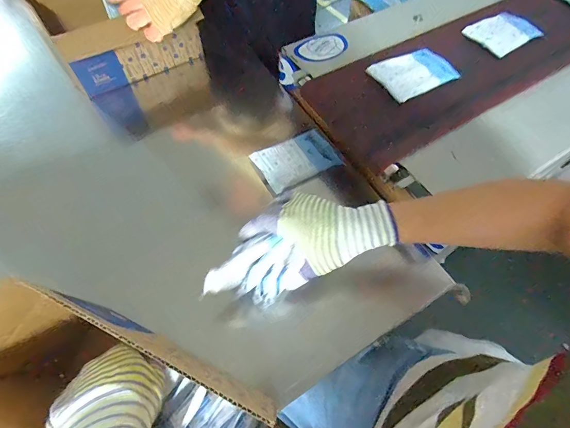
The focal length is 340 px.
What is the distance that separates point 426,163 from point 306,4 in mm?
426

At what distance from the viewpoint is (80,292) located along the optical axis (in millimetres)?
888

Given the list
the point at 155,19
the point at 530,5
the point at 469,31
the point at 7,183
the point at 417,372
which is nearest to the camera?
the point at 417,372

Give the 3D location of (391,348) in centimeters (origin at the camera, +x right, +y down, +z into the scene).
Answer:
(16.3, 20.6, 51.4)

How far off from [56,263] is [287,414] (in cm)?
68.6

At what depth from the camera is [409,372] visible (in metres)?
0.454

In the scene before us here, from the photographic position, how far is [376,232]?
1.203 ft

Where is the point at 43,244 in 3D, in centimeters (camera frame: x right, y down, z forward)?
(-60.8, 7.7, 84.4)

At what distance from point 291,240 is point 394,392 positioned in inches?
10.33

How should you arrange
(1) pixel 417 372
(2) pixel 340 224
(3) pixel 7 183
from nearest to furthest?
(2) pixel 340 224 < (1) pixel 417 372 < (3) pixel 7 183

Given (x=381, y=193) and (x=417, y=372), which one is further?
(x=381, y=193)

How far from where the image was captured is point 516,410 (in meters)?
0.270

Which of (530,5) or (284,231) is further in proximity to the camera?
(530,5)

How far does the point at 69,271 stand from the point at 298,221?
768 mm

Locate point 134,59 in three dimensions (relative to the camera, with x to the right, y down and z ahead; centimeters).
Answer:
(-27.8, -28.6, 62.0)

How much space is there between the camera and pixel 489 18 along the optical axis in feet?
1.973

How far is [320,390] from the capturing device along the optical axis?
524 millimetres

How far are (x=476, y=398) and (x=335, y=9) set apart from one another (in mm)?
2312

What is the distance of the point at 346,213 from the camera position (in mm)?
384

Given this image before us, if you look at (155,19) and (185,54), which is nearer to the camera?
(155,19)

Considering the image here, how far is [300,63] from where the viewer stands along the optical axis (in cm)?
58.3

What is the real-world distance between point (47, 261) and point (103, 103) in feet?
1.547

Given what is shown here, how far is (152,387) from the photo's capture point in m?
0.268
